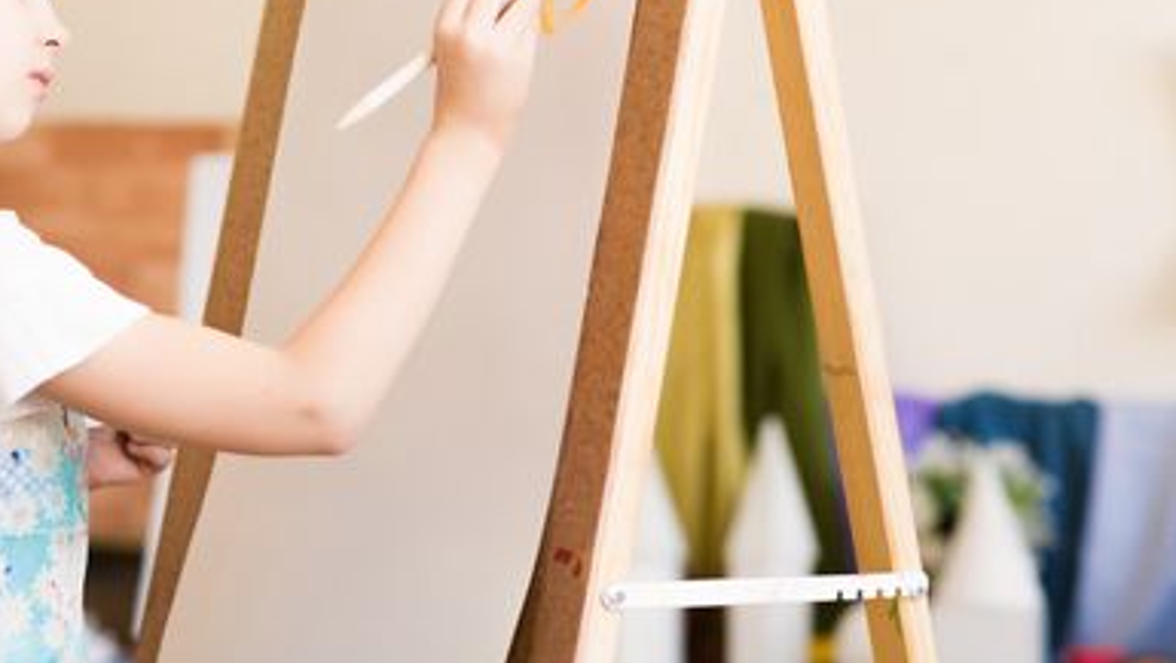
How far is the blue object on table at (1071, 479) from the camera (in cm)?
276.6
